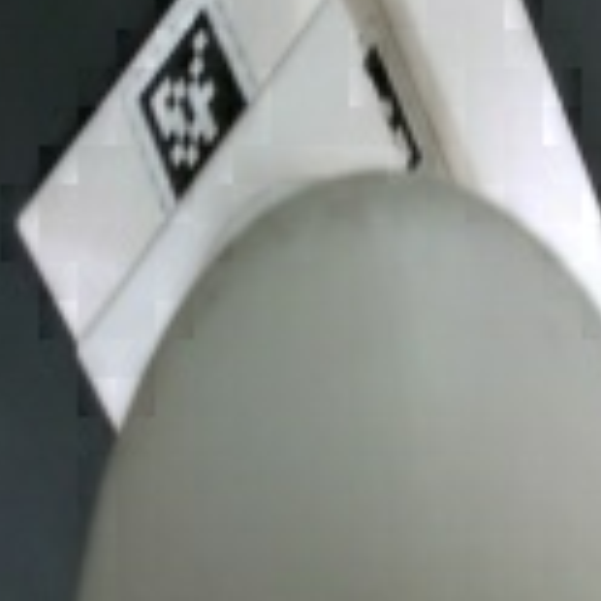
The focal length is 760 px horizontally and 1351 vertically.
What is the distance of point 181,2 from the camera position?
0.177 metres

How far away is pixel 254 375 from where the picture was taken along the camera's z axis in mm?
72

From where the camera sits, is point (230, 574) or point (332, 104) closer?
point (230, 574)

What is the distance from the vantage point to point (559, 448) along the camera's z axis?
0.249ft

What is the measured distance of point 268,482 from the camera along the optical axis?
0.222 ft

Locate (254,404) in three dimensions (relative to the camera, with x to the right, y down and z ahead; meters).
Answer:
(-0.004, 0.005, 0.071)

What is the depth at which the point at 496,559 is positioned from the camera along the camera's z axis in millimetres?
73

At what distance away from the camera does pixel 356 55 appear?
13.1cm

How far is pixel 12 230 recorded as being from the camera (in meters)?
0.187

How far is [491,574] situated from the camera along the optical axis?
0.072 m

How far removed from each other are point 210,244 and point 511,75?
7.8 cm

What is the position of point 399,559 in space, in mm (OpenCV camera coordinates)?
(9, 13, 69)

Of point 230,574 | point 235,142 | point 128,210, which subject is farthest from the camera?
point 128,210

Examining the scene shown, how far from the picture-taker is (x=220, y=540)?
65 mm

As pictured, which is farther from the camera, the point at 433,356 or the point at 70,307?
the point at 70,307

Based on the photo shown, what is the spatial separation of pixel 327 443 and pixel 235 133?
63 mm

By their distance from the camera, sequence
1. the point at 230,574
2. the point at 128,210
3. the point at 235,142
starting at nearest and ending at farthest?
the point at 230,574 → the point at 235,142 → the point at 128,210

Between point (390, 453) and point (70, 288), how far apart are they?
0.395 feet

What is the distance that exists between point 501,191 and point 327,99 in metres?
0.061

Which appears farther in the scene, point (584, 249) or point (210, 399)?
point (584, 249)

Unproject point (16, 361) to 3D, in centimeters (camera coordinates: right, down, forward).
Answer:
(-7.1, 0.9, 19.1)

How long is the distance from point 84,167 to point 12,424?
1.79 inches

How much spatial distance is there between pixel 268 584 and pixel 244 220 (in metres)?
0.071
